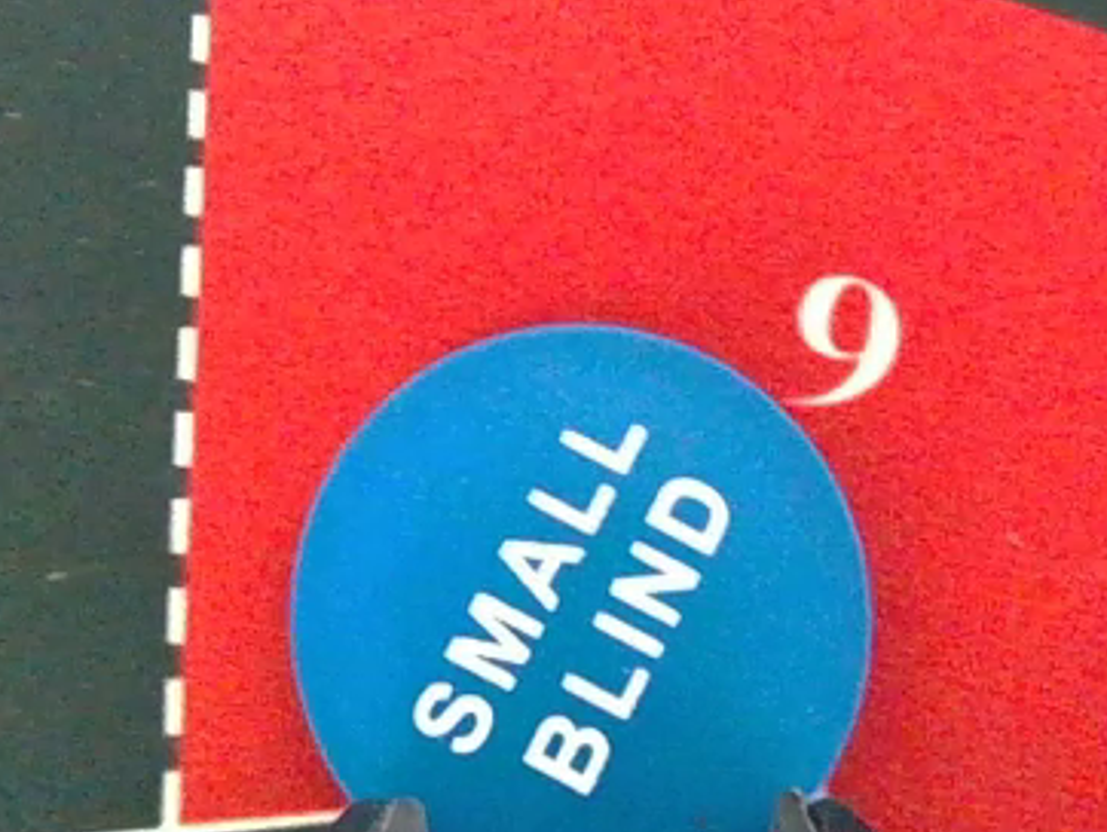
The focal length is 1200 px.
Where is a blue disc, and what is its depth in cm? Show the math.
Location: (579, 582)
Endpoints: (412, 793), (779, 408)
Size in the image = sqrt((779 - 412)^2 + (793 - 408)^2) = 532 px
Real size ≈ 4.4 cm
Depth = focal length * real size / size in the image = 1200 * 4.4 / 532 = 9.9 cm
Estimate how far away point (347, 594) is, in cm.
9.8
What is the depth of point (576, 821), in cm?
9.6
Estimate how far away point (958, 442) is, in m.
0.107
